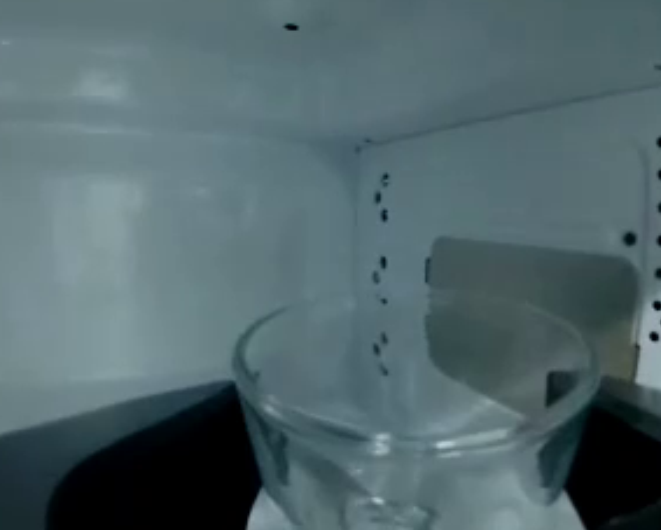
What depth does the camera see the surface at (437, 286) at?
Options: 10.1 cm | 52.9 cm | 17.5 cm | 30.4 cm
17.5 cm
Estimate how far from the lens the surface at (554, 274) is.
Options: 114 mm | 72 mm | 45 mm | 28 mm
114 mm
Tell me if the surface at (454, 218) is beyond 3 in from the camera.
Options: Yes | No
Yes
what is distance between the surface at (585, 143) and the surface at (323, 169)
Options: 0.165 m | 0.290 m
0.165 m
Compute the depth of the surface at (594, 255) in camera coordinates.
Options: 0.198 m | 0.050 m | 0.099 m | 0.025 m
0.099 m
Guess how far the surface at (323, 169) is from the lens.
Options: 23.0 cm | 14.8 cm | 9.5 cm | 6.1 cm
23.0 cm
